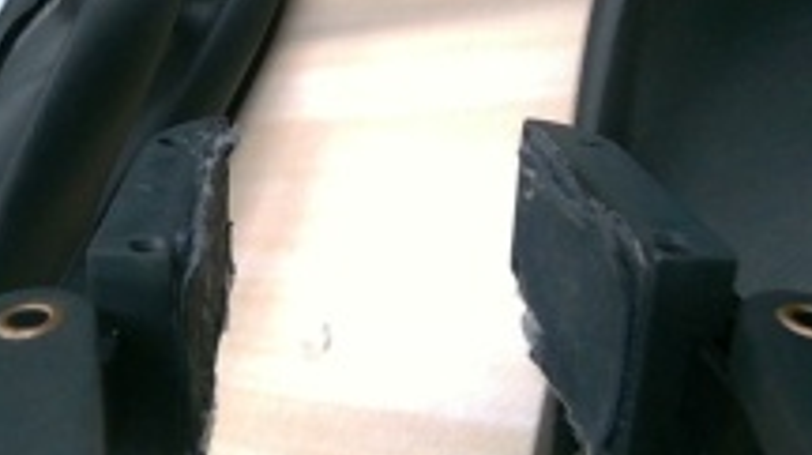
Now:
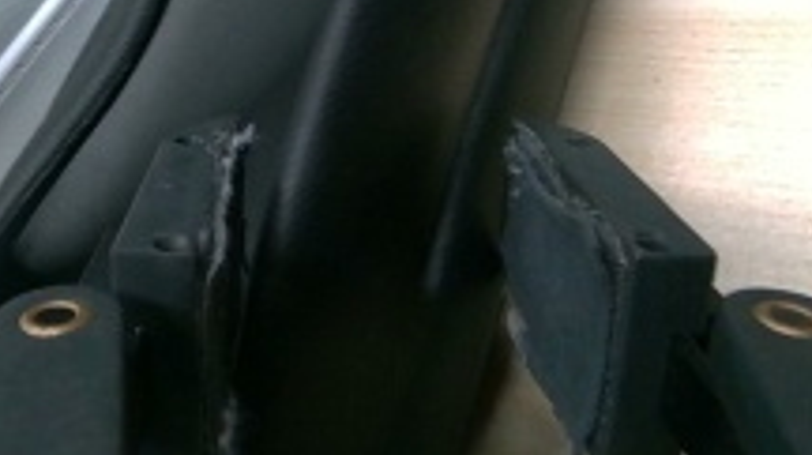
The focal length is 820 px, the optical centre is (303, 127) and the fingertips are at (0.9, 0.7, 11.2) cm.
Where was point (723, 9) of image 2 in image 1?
[307, 120]
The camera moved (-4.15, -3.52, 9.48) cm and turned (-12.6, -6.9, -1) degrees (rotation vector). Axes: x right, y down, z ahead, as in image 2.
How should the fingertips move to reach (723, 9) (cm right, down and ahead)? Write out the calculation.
Same point in image 1: (307, 120)
Lens distortion: small
Corrected for the turn = (307, 120) rotated by (12.6, 6.9, 1) degrees = (410, -64)
Disparity in x = 410 - 723 = -313 px
Pixels from centre = 410 - 303 = 107 px
Depth = (focal length * move right - pixels from centre * move ahead) / disparity = (820 * (-4.15) - 107 * 9.48) / (-313) = (-3403 - 1014.36) / (-313) = -4417.36 / (-313) = 14.1 cm
Right of the camera = (x - centre x) * depth / focal length = (723 - 303) * 14.1 / 820 = 7.2 cm
Down from the camera = (y - centre y) * depth / focal length = (9 - 127) * 14.1 / 820 = -2.0 cm
Offset = (right, down, depth) - fingertips = (7.2, -2.0, 14.1) - (0.9, 0.7, 11.2) = (6.3, -2.7, 2.9) cm
Is that point where the fingertips would close? no
